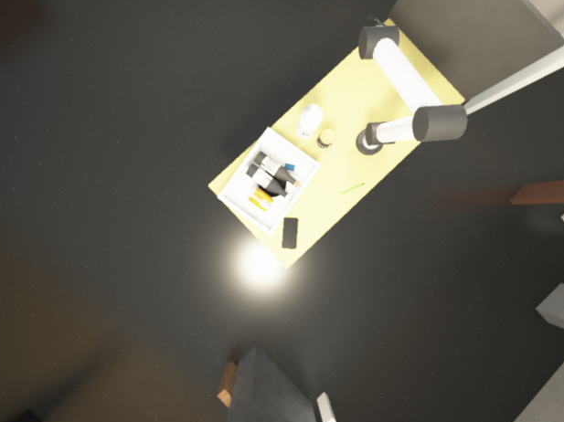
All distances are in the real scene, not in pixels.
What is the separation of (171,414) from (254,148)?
2038 millimetres

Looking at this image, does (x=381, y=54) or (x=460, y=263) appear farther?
(x=460, y=263)

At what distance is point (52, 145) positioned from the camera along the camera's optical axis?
2.211 meters

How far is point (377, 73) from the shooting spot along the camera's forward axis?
1535 mm

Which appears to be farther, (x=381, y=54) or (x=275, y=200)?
(x=275, y=200)

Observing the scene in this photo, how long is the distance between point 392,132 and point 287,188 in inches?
21.77

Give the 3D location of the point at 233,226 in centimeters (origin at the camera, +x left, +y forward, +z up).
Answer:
(35.4, 226.1, -11.5)

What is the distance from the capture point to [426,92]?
921 mm

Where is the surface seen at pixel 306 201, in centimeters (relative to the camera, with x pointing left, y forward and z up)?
(-12.1, 151.4, 4.8)

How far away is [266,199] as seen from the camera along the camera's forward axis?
1399mm

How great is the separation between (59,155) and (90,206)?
1.417 feet

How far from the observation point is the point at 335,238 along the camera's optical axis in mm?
2293

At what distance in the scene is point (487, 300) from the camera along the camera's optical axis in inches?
92.04

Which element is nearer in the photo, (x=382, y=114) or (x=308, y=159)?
(x=308, y=159)

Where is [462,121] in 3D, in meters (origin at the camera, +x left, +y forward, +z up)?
(-0.502, 0.869, 0.252)

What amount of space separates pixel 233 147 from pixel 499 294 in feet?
7.424

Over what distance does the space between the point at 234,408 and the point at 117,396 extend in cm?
112.0

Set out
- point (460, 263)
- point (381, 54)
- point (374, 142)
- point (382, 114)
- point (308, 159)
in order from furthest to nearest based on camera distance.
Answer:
1. point (460, 263)
2. point (382, 114)
3. point (308, 159)
4. point (374, 142)
5. point (381, 54)

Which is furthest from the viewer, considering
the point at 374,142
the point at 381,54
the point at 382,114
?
the point at 382,114

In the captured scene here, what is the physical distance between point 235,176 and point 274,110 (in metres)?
1.053

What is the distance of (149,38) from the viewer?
224.9 cm

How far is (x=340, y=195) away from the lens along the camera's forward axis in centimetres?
152.1

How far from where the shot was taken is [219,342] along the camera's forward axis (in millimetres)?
2249
